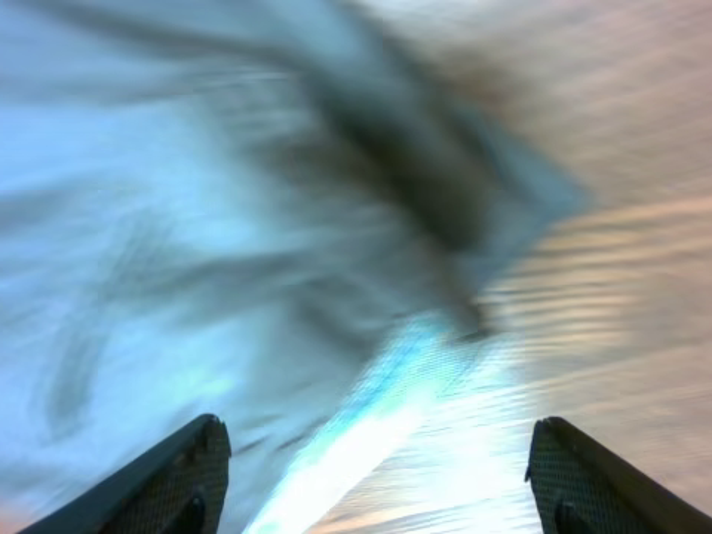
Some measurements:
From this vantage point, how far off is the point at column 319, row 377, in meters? 0.25 meters
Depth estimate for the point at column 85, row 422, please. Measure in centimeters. 29 centimeters
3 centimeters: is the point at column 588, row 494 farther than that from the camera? yes
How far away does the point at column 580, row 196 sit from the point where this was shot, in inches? 8 inches
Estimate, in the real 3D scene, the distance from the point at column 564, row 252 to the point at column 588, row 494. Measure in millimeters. 155 millimeters
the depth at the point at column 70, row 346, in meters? 0.27 meters
